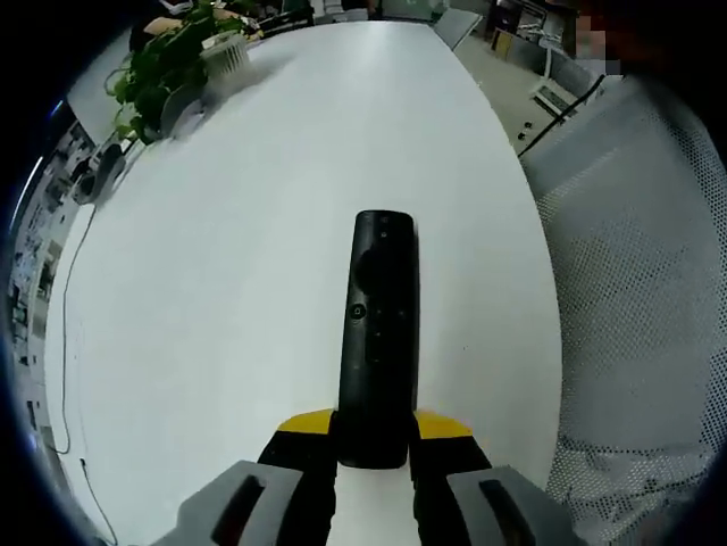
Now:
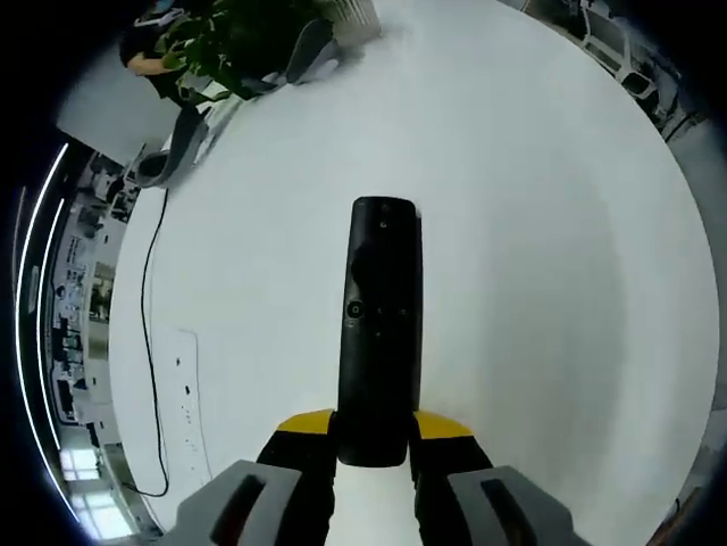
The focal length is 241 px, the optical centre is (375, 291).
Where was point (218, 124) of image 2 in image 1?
[130, 161]
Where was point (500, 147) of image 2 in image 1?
[202, 210]
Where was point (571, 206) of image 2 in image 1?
[217, 256]
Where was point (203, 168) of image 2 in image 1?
[111, 199]
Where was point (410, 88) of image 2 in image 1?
[200, 155]
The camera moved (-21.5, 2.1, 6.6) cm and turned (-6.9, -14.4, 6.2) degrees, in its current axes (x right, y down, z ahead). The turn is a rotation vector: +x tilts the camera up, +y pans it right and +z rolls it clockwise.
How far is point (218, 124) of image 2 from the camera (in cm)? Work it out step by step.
Same point in image 1: (130, 161)
Lens distortion: too large to triangulate
Depth by eye ≈ 27.9 cm
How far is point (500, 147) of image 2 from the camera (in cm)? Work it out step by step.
Same point in image 1: (202, 210)
Lens distortion: too large to triangulate
Depth by eye ≈ 13.3 cm
